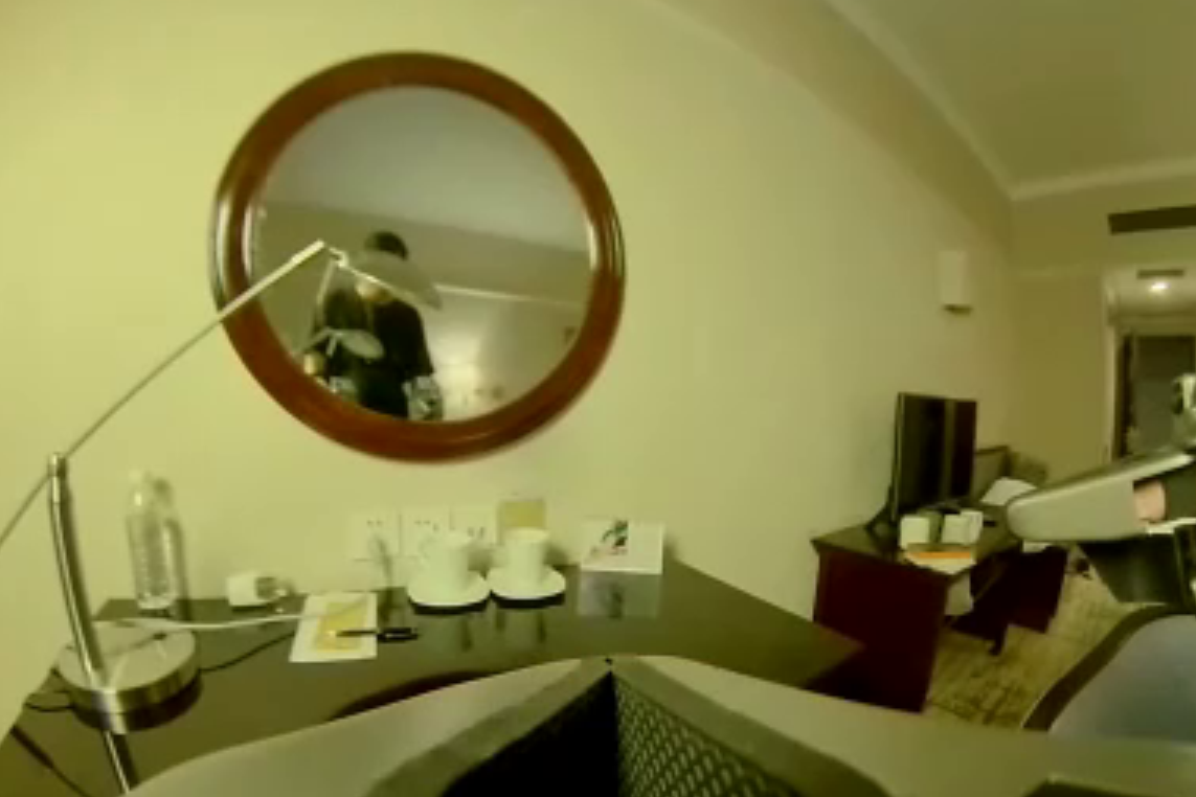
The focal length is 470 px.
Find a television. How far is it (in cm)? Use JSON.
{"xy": [937, 428], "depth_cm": 156.9}
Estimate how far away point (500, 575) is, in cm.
87.7
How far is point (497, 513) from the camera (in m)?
0.930
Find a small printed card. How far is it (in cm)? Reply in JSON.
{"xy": [613, 541], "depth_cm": 98.2}
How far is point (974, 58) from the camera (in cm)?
163.9
